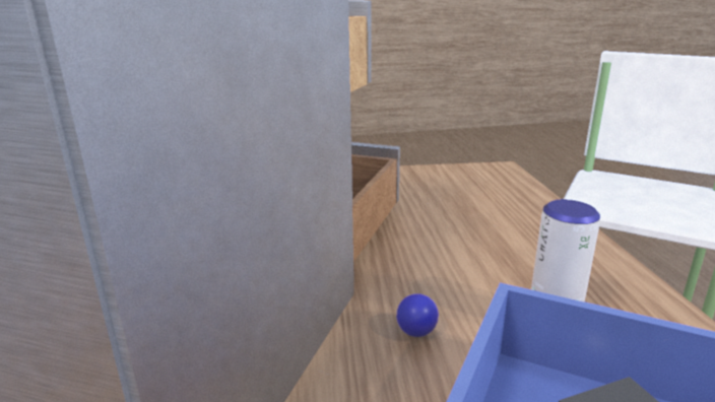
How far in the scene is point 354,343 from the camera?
1.604ft

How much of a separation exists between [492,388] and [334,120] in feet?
0.909

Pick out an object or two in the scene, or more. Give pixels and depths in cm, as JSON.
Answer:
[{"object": "ball", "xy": [417, 315], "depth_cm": 47.3}, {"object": "can", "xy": [566, 248], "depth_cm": 44.6}]

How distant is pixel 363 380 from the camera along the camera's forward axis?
1.450 feet

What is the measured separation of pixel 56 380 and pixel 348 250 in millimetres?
309

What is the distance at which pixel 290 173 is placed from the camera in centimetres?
38.2

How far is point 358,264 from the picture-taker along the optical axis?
2.079ft

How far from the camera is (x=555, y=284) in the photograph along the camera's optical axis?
1.523 ft

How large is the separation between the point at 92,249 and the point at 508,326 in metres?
0.354

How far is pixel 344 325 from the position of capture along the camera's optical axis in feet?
1.695

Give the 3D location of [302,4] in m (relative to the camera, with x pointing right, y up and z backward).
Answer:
(-0.040, 0.145, -0.367)

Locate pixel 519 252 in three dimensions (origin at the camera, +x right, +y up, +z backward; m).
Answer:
(0.221, -0.070, -0.654)

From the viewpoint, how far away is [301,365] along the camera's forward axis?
446mm

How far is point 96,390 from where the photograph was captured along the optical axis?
257 millimetres
